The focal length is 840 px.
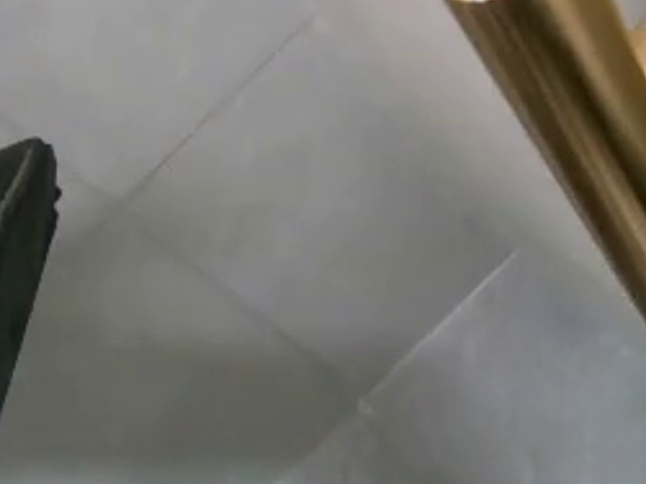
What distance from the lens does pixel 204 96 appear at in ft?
2.08

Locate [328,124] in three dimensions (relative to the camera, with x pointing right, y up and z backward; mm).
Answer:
(4, 97, -688)

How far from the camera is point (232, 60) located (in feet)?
2.04

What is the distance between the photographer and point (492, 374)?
88.3 cm

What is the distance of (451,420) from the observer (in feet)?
2.94

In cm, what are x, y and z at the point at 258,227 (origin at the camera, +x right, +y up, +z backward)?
(-5.5, 1.3, -72.4)

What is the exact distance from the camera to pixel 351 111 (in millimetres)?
688

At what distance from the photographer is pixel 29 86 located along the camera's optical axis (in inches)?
22.87

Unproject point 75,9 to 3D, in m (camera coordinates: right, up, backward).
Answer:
(-0.168, 0.159, -0.560)

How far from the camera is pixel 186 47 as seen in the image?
0.60 metres

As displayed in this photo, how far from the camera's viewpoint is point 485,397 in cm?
88.0

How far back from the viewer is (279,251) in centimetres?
74.8
